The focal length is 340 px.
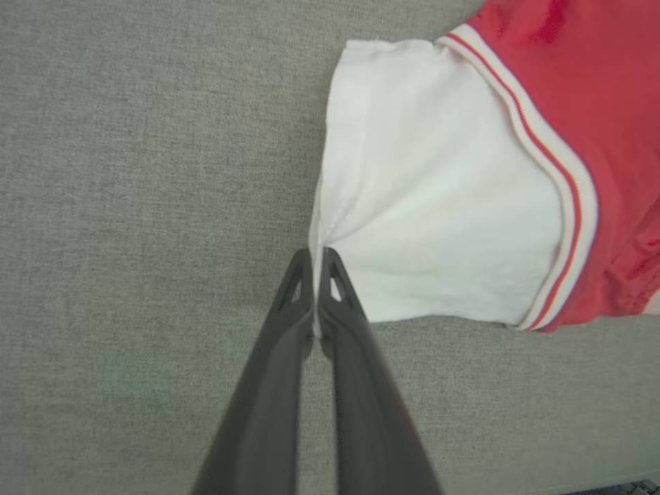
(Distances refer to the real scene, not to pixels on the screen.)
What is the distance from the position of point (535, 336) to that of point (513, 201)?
7.2 cm

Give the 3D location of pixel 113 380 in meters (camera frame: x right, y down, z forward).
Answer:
(-0.085, 0.053, 0.126)

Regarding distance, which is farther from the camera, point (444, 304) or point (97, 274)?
point (444, 304)

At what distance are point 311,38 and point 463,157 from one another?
0.287 feet

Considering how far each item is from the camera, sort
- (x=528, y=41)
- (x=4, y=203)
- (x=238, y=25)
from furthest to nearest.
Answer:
(x=528, y=41)
(x=238, y=25)
(x=4, y=203)

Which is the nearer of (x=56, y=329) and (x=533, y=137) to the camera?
(x=56, y=329)

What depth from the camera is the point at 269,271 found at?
5.54 inches

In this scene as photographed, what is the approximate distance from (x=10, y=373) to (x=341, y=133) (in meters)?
0.160

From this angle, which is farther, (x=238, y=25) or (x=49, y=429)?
(x=238, y=25)

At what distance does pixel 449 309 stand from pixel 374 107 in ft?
0.313

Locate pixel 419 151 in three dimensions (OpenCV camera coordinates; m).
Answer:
(0.037, -0.040, 0.141)

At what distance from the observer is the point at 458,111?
148mm

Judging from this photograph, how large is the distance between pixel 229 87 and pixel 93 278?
97mm

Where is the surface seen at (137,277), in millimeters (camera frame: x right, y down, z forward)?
(-76, 12, 128)

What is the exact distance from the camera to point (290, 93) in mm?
146

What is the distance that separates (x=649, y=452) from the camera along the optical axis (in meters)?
0.195

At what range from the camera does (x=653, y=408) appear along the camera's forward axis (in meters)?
0.191

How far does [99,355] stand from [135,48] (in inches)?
5.05

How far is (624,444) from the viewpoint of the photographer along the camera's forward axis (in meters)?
0.187

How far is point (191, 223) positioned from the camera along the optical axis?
13.3 centimetres

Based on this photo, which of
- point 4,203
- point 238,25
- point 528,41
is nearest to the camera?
point 4,203

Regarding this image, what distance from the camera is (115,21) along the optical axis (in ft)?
0.430

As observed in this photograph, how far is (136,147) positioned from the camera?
0.129 m
